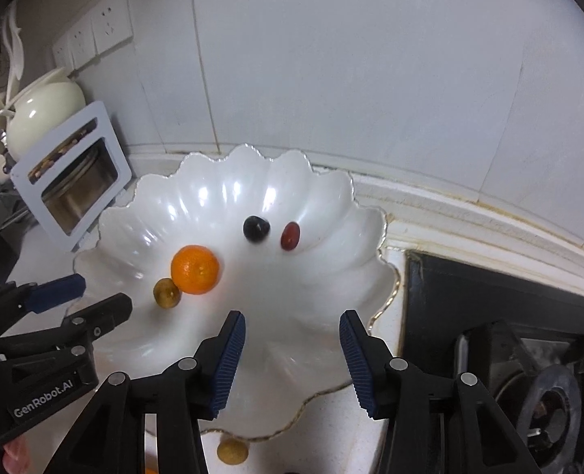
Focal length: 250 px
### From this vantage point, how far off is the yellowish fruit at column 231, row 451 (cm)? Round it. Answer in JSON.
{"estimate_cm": 12}

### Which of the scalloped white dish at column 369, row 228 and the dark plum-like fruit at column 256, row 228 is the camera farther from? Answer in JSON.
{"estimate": "dark plum-like fruit"}

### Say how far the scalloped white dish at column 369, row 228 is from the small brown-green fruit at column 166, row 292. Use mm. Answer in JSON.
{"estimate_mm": 186}

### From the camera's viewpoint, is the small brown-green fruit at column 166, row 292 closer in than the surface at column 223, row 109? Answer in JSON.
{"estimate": true}

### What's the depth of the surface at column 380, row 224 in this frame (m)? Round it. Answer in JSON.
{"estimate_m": 0.19}

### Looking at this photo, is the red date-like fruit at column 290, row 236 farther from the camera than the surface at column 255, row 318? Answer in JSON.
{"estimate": true}

